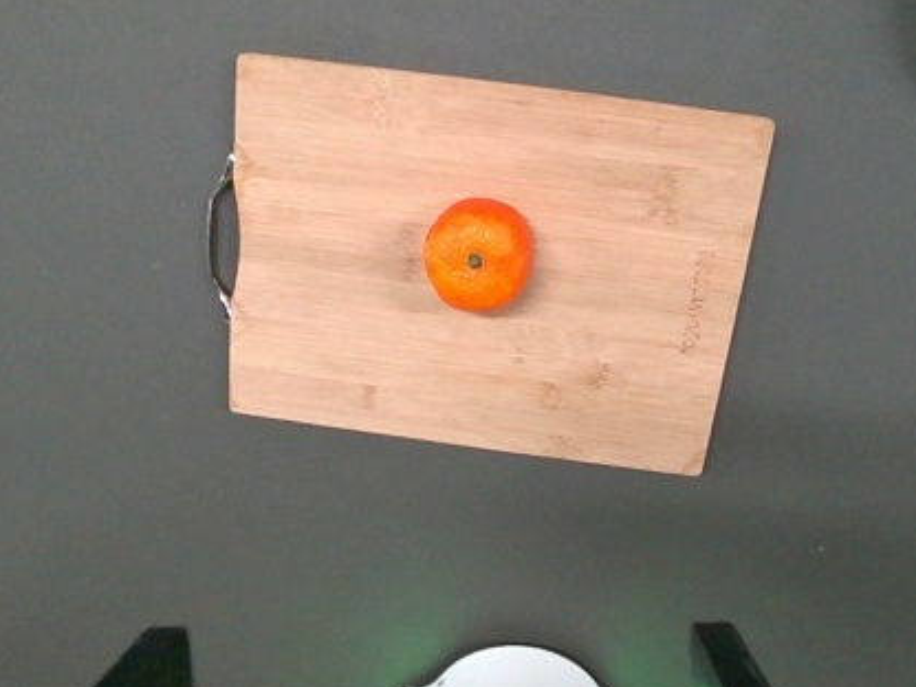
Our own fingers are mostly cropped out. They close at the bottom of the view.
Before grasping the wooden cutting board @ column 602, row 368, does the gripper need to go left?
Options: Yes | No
No
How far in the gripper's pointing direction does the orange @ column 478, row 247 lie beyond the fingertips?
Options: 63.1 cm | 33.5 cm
33.5 cm
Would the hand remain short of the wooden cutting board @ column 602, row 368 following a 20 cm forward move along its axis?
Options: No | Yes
Yes
